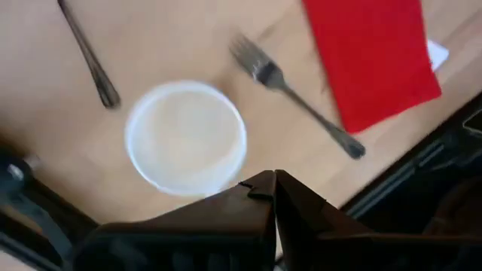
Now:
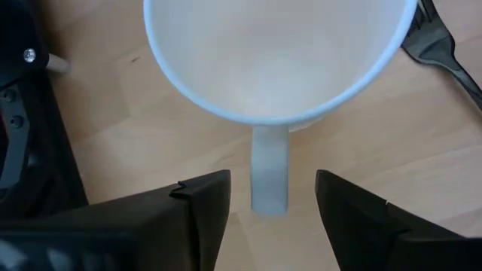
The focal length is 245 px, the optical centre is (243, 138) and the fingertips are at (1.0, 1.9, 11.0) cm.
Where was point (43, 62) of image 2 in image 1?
[27, 170]
